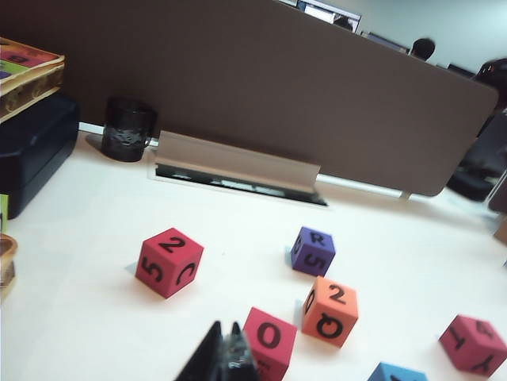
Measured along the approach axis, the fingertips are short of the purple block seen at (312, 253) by 0.350 m.
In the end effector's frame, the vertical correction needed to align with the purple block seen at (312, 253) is 0.253 m down.
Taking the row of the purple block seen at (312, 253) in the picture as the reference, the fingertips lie below it.
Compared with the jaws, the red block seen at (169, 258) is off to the left.
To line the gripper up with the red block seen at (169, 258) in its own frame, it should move 0.091 m to the left and 0.174 m down.
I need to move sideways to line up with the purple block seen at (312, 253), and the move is 0.082 m to the right.
